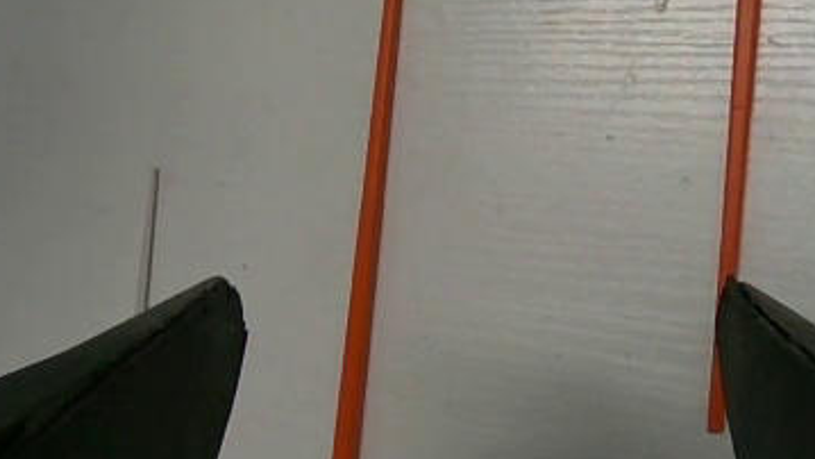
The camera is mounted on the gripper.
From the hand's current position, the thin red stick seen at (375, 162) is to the left.
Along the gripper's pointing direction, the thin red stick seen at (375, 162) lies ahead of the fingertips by 9.5 centimetres.
